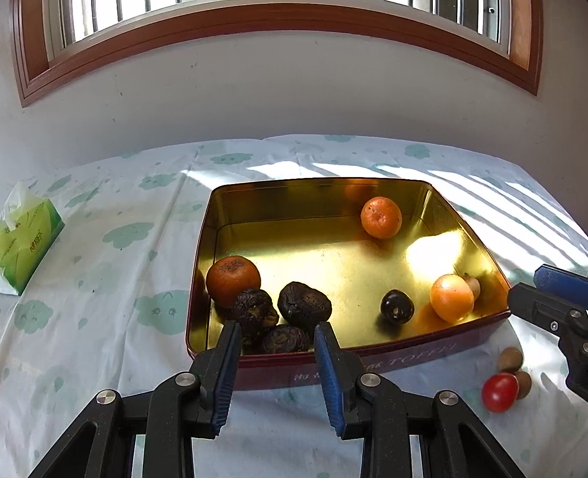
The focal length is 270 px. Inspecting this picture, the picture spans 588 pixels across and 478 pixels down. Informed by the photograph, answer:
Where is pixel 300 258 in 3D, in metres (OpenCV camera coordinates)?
(0.006, 0.018, 0.246)

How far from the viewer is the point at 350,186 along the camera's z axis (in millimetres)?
273

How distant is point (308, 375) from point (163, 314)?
5.09 inches

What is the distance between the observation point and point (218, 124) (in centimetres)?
57.2

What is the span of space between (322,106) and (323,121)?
0.128 ft

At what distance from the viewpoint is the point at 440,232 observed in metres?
0.263

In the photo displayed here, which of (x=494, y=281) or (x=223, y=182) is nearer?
(x=494, y=281)

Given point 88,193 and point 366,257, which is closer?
point 366,257

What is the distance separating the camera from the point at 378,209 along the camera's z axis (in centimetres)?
25.9

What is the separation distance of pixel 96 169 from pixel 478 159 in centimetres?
81.3

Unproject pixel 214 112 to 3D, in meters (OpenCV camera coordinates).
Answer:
(-0.178, -0.296, 0.553)

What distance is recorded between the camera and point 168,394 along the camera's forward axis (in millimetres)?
59

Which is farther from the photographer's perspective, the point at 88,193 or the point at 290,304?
the point at 88,193

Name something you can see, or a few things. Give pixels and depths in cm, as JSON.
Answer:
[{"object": "dark wrinkled fruit", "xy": [254, 308], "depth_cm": 16.5}]

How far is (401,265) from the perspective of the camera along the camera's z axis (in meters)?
0.242

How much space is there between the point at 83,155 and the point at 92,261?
1.800 feet

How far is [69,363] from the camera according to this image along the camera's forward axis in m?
0.148

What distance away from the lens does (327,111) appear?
573 millimetres
